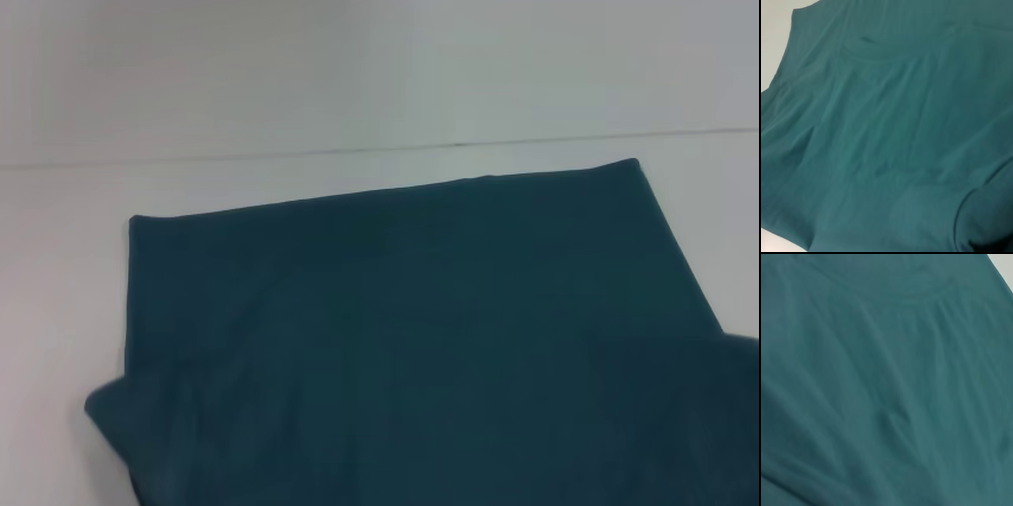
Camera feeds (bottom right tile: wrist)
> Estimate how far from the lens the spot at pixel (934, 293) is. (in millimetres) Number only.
467
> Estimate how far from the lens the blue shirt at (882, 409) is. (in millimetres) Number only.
332
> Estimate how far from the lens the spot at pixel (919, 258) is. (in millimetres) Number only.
483
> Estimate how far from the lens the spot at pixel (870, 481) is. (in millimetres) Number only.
285
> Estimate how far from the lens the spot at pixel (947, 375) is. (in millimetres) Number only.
409
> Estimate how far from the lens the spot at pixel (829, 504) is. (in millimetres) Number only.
258
